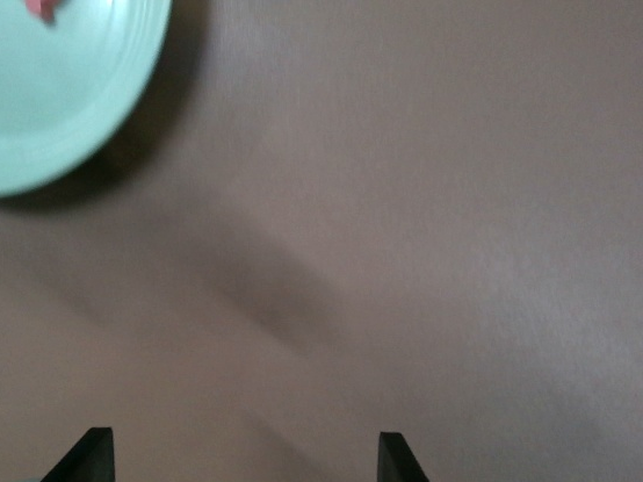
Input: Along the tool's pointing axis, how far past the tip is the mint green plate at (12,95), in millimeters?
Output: about 68 millimeters
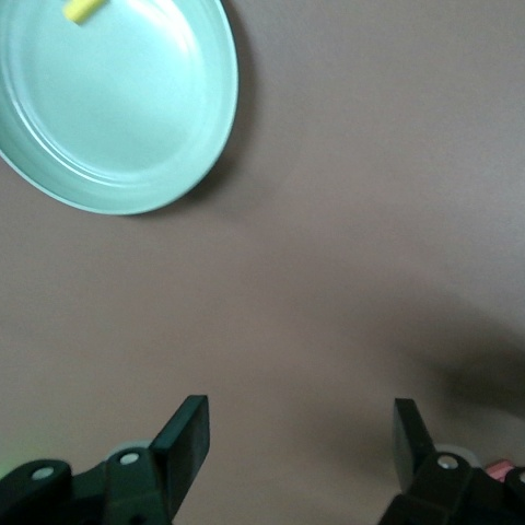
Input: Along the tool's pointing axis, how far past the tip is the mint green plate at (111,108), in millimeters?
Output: about 165 millimeters
